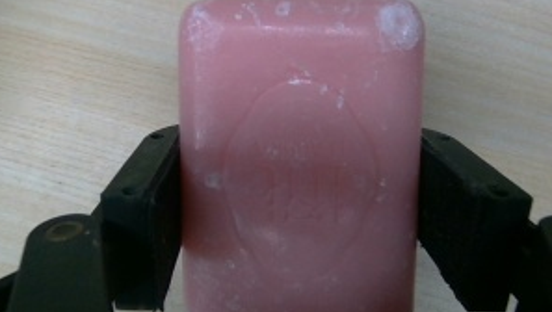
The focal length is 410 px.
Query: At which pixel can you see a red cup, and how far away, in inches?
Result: not in frame
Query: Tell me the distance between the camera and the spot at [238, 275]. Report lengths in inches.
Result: around 3.4 in
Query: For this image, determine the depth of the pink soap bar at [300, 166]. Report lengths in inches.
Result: around 3.2 in
